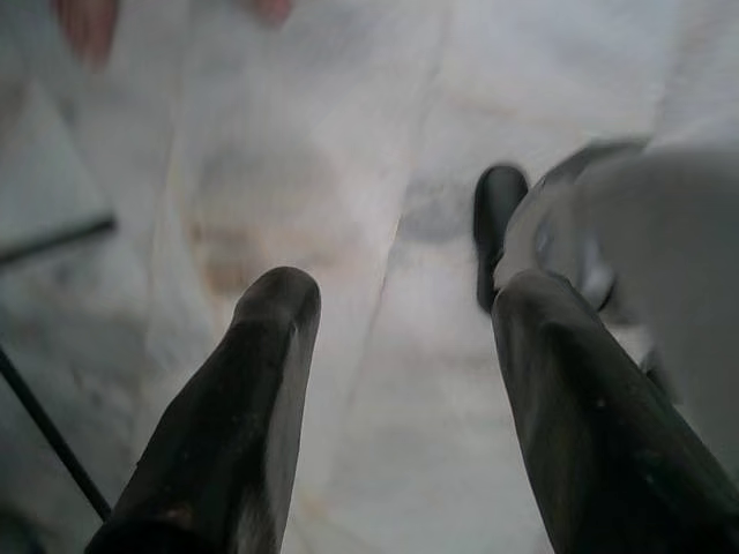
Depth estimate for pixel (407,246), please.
Approximately 0.586 m.
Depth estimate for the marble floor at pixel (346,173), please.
Approximately 0.577 m.
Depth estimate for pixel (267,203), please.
Approximately 0.596 m.
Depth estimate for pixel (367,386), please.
Approximately 0.637 m.
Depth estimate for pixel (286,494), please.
Approximately 0.082 m.
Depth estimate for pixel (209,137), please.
Approximately 0.590 m.
